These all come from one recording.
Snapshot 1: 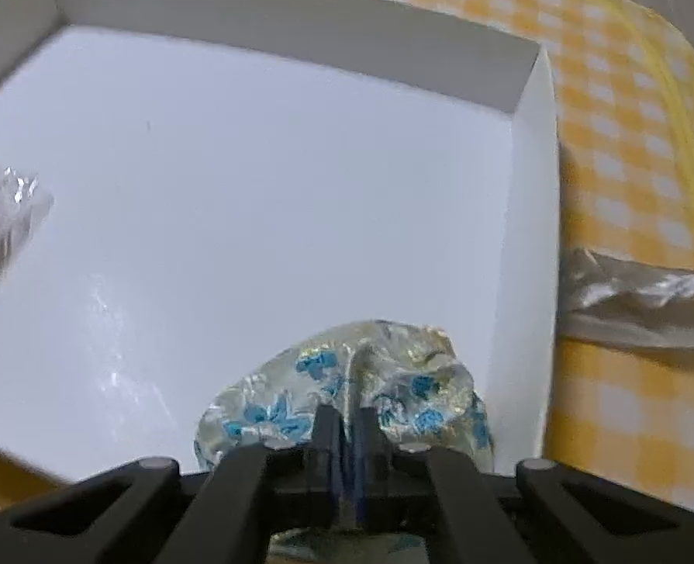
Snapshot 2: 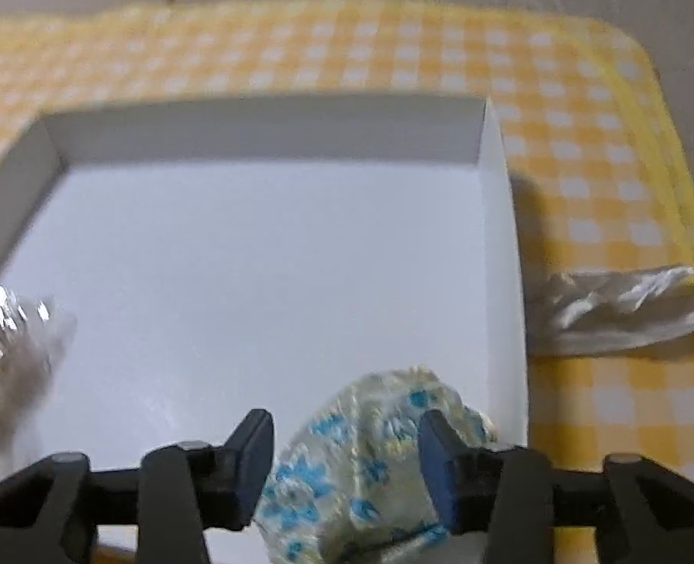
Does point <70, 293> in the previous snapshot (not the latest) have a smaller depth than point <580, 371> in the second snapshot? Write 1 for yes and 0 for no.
1

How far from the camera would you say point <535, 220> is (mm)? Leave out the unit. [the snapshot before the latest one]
230

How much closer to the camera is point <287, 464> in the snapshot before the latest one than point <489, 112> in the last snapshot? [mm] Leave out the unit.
220

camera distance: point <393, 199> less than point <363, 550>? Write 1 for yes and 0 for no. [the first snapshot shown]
0

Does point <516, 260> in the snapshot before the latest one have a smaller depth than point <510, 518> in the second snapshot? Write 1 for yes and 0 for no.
0

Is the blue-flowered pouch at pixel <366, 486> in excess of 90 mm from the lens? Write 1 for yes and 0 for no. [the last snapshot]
1

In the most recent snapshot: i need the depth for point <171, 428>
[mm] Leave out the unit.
256

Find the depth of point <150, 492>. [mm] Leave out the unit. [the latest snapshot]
76

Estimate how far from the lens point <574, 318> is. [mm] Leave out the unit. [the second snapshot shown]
267

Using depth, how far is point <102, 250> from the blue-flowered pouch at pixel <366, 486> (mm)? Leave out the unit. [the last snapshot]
235

